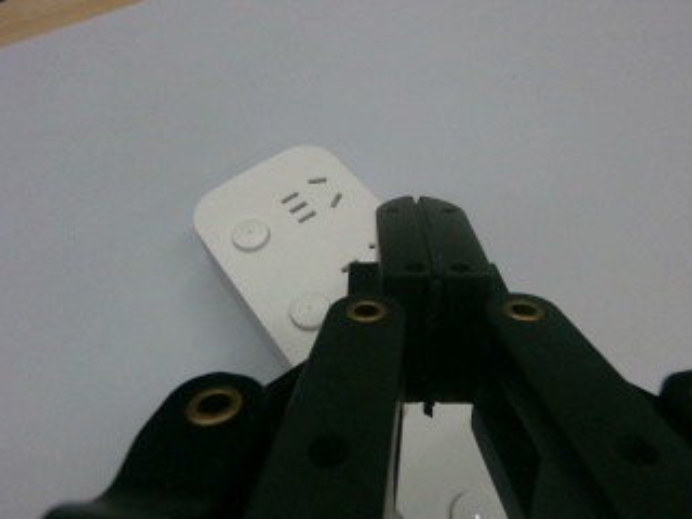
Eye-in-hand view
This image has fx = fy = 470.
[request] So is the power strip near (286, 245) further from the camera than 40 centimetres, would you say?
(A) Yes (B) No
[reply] B
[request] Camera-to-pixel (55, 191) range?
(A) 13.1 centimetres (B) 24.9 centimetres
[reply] B
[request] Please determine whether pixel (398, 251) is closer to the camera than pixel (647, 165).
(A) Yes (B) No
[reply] A
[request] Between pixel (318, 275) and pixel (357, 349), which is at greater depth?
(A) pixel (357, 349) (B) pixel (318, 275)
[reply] B
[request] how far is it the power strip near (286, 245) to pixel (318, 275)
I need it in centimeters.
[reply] 1.9 centimetres.
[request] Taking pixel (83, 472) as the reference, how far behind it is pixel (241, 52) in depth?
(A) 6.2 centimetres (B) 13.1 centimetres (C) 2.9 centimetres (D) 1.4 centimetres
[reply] B
